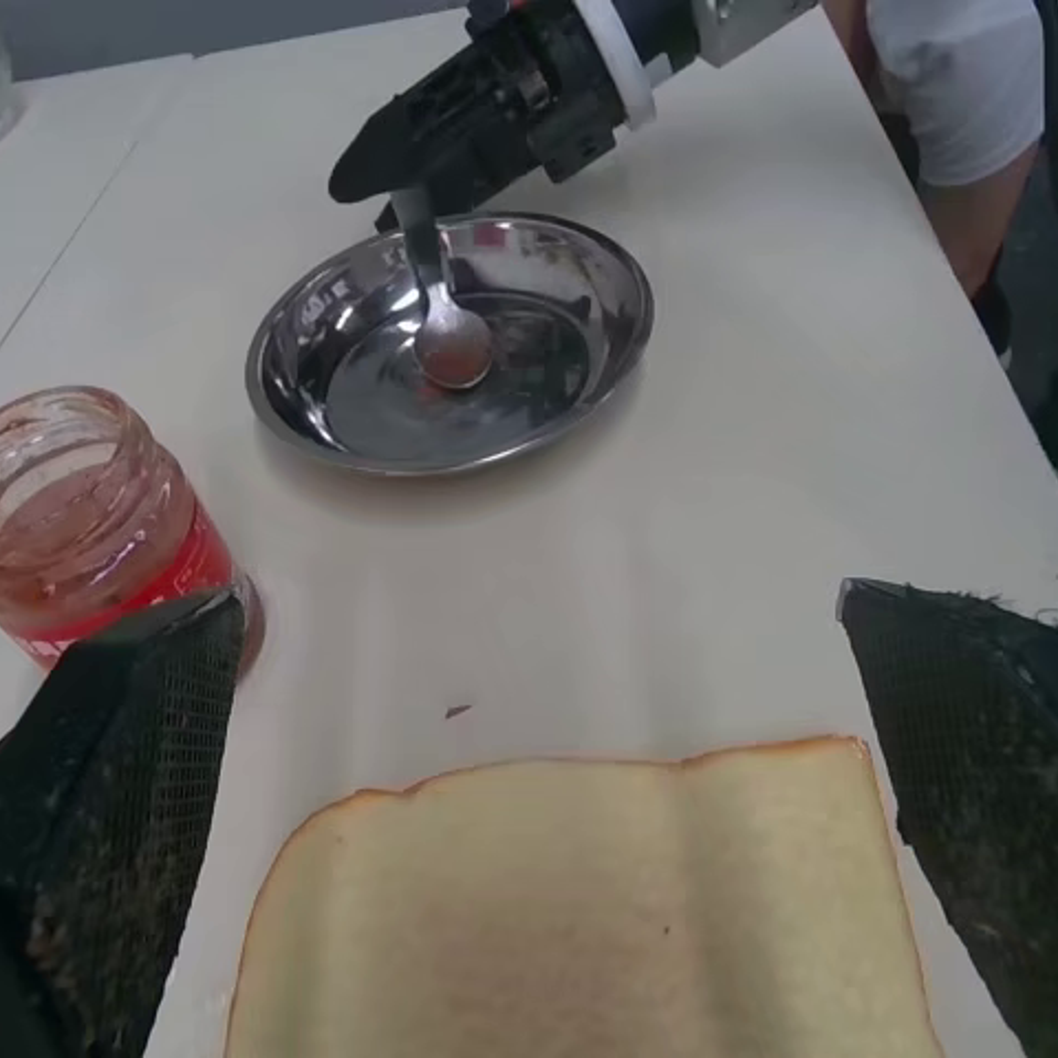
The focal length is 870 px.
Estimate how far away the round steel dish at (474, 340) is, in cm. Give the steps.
Actual size: about 14.1 cm
Edge pixels: (249, 395), (652, 297)
Size in pixels = sqrt((652 - 249)^2 + (395 - 297)^2) = 415 px
Depth = focal length * actual size / size in pixels = 870 * 14.1 / 415 = 29.6 cm
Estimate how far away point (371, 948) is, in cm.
19.0
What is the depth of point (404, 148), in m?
0.310
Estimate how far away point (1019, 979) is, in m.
0.070
